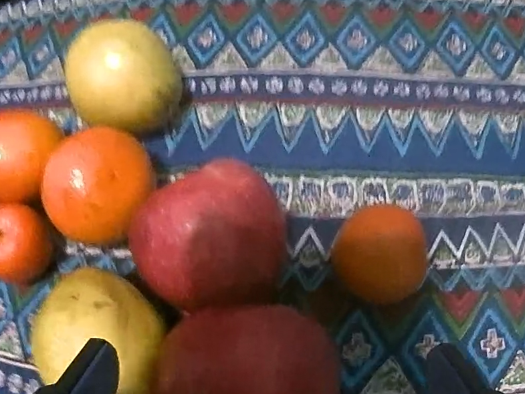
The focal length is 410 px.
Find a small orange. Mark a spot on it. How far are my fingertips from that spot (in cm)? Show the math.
Where the fingertips would meet: pixel (272, 349), depth ~ 12.9 cm
Small orange: pixel (380, 248), depth ~ 17.6 cm
Forward = object depth - fingertip depth = 17.6 - 12.9 = 4.7 cm
Right of the fingertips ~ 4.8 cm
Down from the fingertips ~ -3.1 cm
Straight-line distance = sqrt(forward**2 + right**2 + down**2) = sqrt(4.7**2 + 4.8**2 + (-3.1)**2) = 7.4 cm
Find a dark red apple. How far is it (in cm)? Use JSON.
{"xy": [247, 381], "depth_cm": 13.6}
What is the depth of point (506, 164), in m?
0.222
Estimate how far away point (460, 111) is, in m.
0.240
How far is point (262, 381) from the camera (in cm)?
13.6
